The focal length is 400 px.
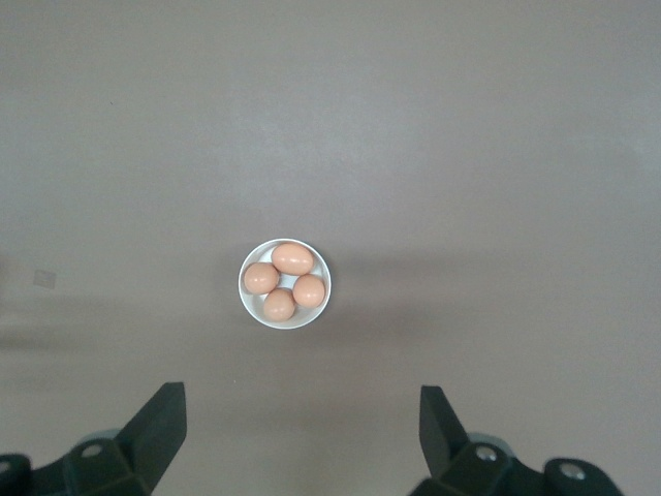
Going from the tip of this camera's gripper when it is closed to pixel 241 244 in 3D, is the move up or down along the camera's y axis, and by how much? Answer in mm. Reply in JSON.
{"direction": "up", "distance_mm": 67}

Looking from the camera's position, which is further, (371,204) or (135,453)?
(371,204)

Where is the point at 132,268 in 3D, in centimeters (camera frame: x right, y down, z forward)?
(-28.2, 2.6, 55.9)

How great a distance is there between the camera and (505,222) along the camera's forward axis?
1.828 ft

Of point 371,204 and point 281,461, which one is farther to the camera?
point 281,461

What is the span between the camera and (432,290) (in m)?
0.57

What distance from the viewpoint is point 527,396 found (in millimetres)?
591

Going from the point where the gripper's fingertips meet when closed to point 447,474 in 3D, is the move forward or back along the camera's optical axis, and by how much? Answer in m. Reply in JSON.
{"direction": "back", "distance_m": 0.067}

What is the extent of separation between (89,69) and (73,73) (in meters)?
0.02

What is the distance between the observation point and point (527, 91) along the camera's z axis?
1.754ft

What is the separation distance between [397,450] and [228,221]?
42.0cm

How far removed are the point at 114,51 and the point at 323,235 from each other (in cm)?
36.8

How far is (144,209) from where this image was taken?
1.799 ft

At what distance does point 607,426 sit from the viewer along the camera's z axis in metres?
0.60

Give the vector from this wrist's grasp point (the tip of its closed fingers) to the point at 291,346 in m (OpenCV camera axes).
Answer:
(-0.049, 0.080, 0.413)

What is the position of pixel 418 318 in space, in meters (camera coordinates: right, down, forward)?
(0.123, 0.099, 0.573)

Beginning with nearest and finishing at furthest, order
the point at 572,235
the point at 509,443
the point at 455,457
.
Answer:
1. the point at 455,457
2. the point at 572,235
3. the point at 509,443

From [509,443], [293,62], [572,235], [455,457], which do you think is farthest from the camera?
[509,443]

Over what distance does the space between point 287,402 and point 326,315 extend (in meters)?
0.14

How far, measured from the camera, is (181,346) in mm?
574

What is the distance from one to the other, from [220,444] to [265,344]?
0.565ft

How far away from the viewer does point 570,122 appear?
0.54 metres

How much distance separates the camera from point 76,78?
0.53 m

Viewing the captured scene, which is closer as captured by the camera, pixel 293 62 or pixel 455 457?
pixel 455 457

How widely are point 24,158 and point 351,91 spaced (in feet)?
1.49

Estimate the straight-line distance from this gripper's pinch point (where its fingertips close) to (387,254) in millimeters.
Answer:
410

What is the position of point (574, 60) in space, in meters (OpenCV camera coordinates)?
(0.324, -0.253, 0.530)
